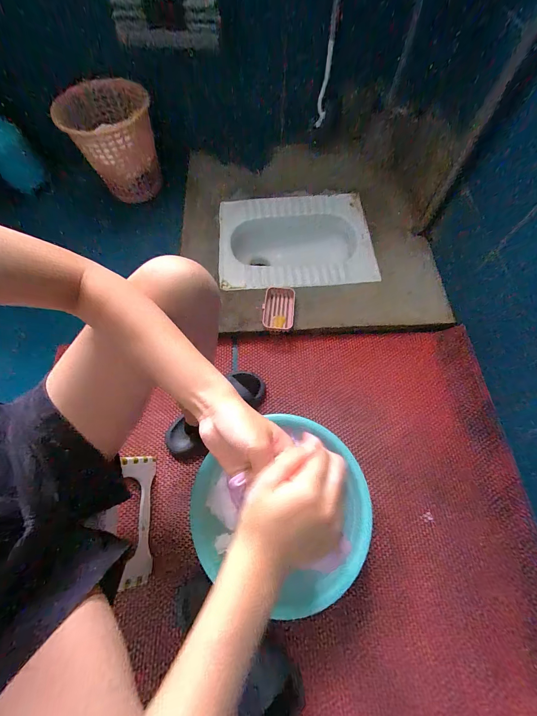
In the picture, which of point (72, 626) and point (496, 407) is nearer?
point (72, 626)

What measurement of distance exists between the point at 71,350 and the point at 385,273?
78.6 centimetres

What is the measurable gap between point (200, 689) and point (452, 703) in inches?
25.73

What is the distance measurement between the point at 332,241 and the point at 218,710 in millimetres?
1072

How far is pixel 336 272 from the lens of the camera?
90.2 cm

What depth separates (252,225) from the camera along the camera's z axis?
1.013 metres

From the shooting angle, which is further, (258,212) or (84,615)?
(258,212)

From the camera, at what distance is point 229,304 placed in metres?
0.828

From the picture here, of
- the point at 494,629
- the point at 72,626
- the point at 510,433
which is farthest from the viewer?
the point at 510,433

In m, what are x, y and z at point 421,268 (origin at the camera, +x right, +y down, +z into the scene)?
(0.428, -0.250, 0.784)

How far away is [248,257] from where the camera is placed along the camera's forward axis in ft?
3.547

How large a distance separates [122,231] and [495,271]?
111.8 centimetres

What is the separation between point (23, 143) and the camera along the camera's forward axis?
560 millimetres

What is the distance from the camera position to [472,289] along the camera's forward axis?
2.504 feet

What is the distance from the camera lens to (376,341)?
0.810 meters

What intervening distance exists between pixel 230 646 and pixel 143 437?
1.898ft

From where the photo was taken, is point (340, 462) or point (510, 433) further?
point (510, 433)

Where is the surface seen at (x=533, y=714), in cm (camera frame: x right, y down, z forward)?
(44.1, 59.4, 46.7)

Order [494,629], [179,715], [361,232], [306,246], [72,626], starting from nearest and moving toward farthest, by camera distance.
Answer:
1. [179,715]
2. [72,626]
3. [494,629]
4. [361,232]
5. [306,246]

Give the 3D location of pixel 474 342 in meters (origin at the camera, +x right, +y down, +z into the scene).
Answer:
(0.578, -0.043, 0.787)

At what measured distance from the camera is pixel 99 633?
0.322 meters

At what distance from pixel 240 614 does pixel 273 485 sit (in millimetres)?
91

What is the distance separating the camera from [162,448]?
704 millimetres
